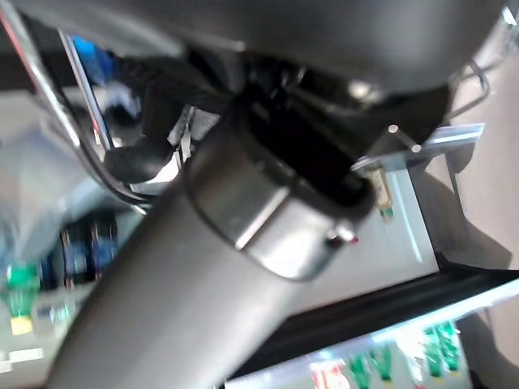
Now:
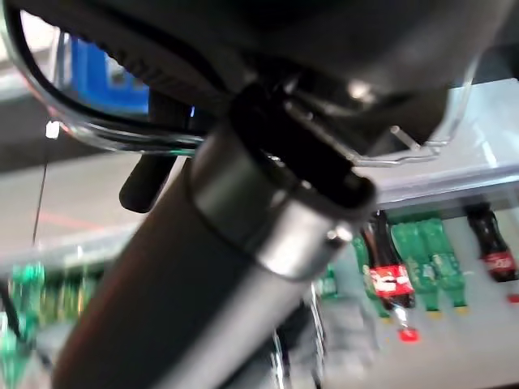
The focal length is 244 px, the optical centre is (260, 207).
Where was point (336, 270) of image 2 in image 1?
hidden
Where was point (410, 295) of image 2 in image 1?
hidden
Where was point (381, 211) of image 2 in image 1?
hidden
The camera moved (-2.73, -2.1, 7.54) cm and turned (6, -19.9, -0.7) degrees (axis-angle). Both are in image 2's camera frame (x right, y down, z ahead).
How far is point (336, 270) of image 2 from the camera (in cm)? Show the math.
In image 1: hidden, so can't triangulate
Depth by eye ≈ 68.0 cm
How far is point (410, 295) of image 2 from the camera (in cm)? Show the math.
In image 1: hidden, so can't triangulate
Depth by eye ≈ 42.7 cm
